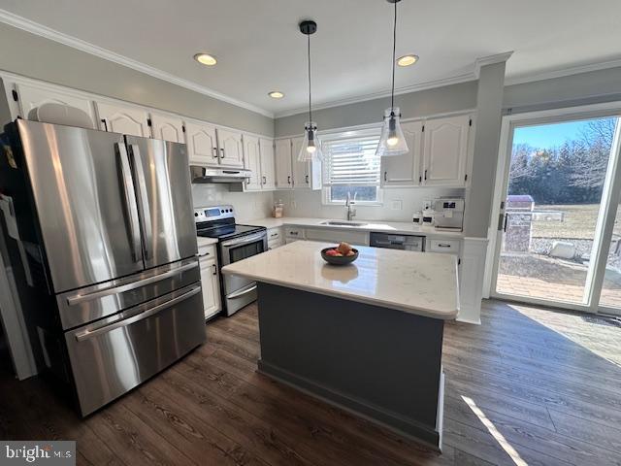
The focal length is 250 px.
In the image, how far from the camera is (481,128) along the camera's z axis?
2404 millimetres

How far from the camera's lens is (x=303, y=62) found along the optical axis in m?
2.31

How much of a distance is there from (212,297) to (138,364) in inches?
37.8

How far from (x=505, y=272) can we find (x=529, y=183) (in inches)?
44.1

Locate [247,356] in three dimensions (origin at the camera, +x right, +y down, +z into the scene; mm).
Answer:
(-556, 1100, 2256)

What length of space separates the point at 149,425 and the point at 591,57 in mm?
4600

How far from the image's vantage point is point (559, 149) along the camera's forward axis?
9.29ft

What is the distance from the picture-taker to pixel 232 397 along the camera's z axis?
182 cm

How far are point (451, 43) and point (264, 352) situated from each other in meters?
2.89

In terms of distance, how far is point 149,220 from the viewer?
1885mm

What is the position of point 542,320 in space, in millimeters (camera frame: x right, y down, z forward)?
(2497, 943, 2727)

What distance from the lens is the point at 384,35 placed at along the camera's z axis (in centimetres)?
189

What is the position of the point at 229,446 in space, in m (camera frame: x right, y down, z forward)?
(-0.47, 1.24, 1.48)

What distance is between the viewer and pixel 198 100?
2834 millimetres

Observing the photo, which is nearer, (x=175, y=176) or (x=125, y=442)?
(x=125, y=442)

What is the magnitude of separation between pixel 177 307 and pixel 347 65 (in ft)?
8.73

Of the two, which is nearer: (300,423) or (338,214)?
(300,423)

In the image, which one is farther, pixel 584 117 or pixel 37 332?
pixel 584 117

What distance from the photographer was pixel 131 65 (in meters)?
2.23

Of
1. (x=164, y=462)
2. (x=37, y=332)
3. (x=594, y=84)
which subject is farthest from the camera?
(x=594, y=84)

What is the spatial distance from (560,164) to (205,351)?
424 cm

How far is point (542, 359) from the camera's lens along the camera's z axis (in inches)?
83.7

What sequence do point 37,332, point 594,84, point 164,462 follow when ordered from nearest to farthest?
point 164,462 → point 37,332 → point 594,84
